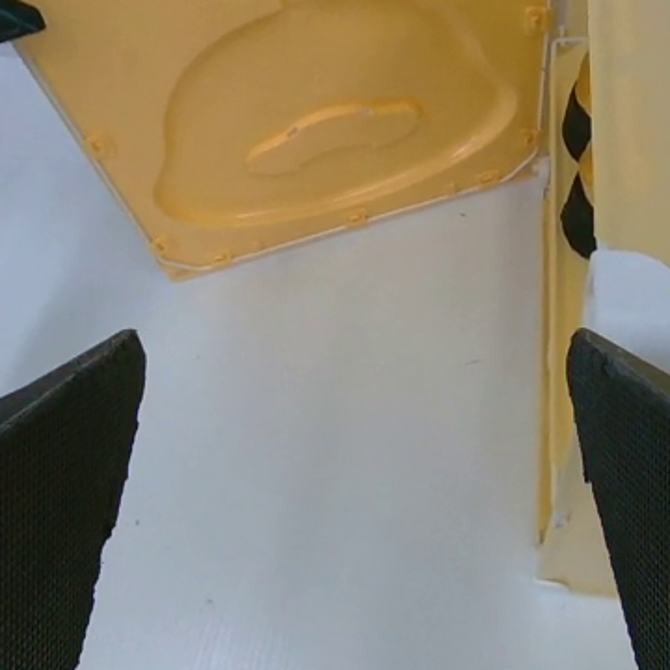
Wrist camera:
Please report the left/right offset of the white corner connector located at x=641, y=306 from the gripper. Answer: 7.2 centimetres right
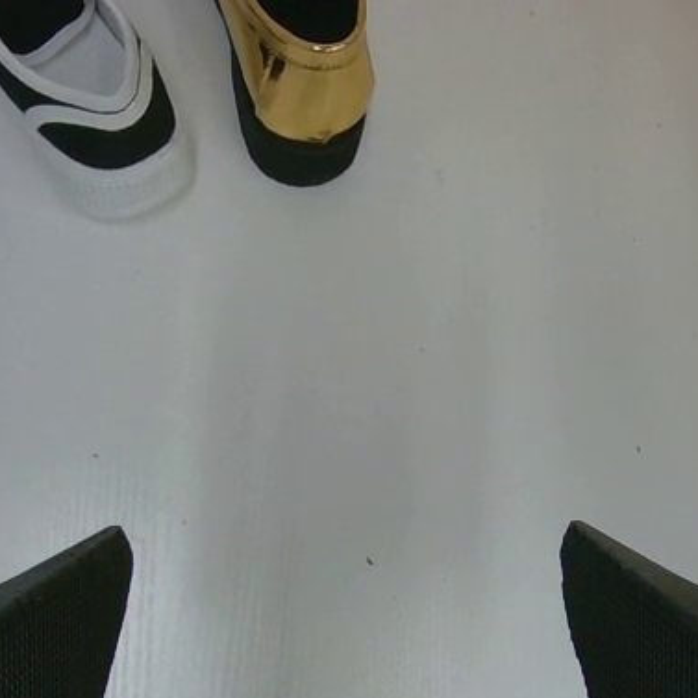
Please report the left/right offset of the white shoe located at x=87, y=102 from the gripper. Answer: 11.9 centimetres left
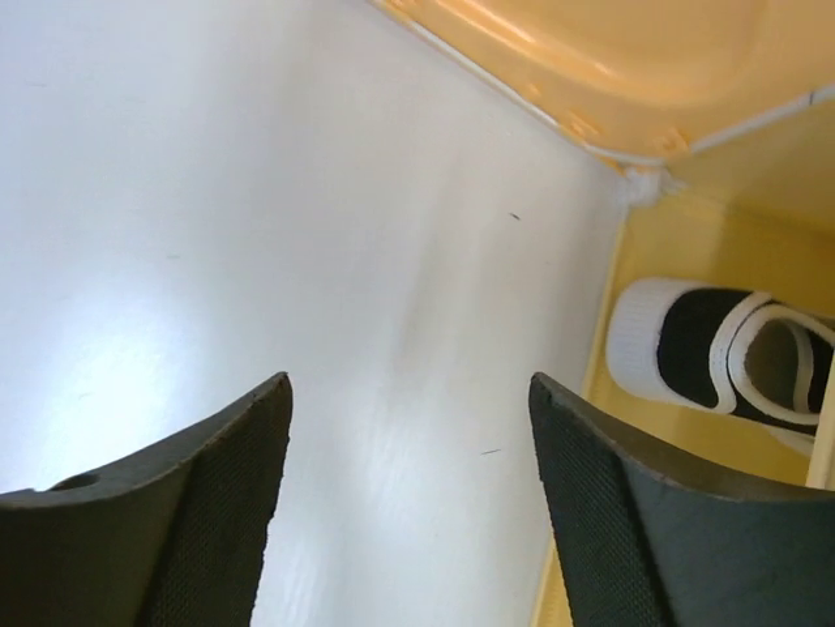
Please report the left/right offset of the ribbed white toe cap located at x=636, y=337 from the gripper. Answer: 12.8 centimetres right
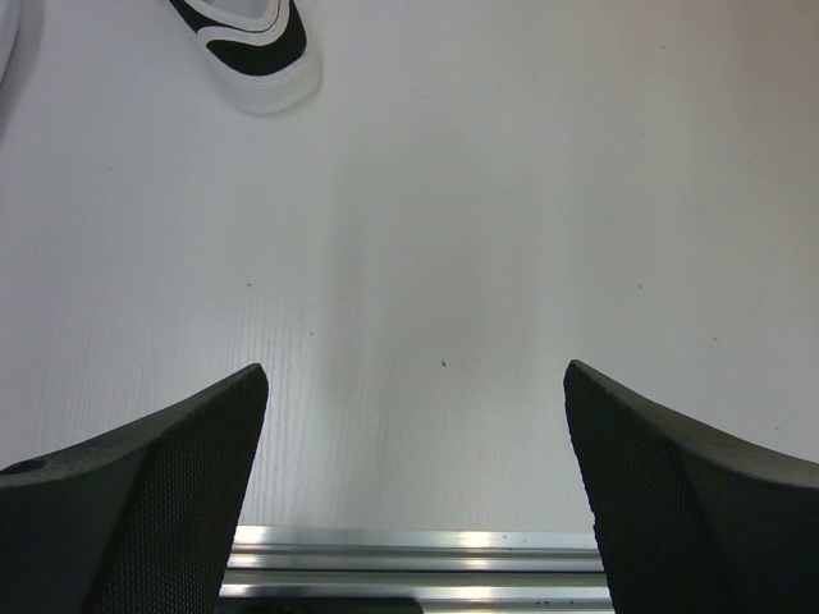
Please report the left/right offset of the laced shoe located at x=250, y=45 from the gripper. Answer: 10.6 centimetres left
